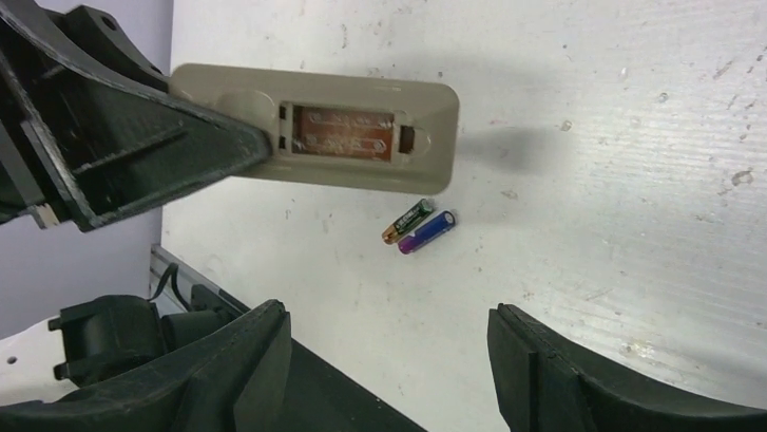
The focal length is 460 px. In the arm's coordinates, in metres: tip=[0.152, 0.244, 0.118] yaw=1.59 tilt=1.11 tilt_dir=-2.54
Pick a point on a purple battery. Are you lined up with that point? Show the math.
Purple battery: at (442, 222)
Where the gripper would land if lowered vertically: (562, 284)
Gap right in the image ≈ -0.071 m
Gap up in the image ≈ 0.032 m
Image right, in the arm's axes = (cos(yaw), sin(yaw)) = (cos(1.59), sin(1.59)) = (-0.019, 1.000)
Image up, in the arm's axes = (-sin(yaw), cos(yaw)) = (-1.000, -0.019)
Move = gap right × image right + gap up × image up = -0.071 × (-0.019, 1.000) + 0.032 × (-1.000, -0.019) = (-0.031, -0.072) m
Goal = tip + move = (0.152, 0.244) + (-0.031, -0.072) = (0.121, 0.172) m
Distance to move = √((-0.031)² + (-0.072)²) = 0.078 m
Lined up (within 0.02 m)? 0.078 ≥ 0.02, so no
